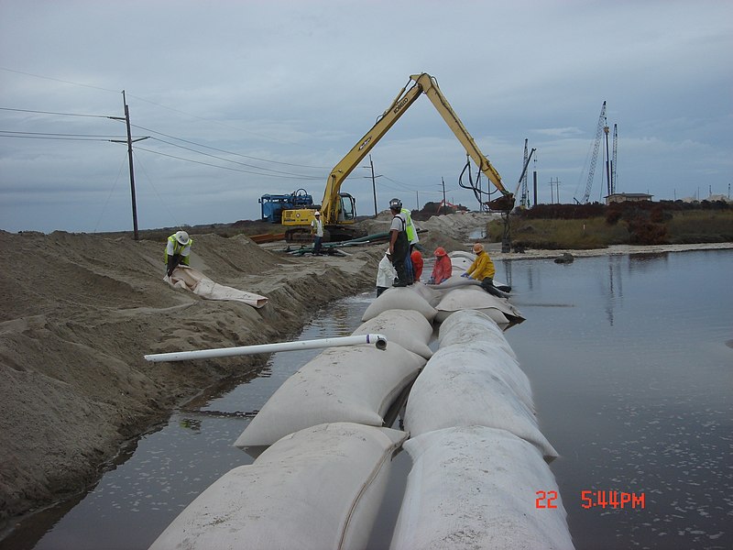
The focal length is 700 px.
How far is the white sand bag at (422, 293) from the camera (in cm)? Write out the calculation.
Endpoints: (412, 284), (435, 302)
Actual span: about 37.6 cm
Apparent span = sqrt((435 - 412)^2 + (302 - 284)^2) = 29 px
Depth = focal length * actual span / apparent span = 700 * 37.6 / 29 = 907.6 cm
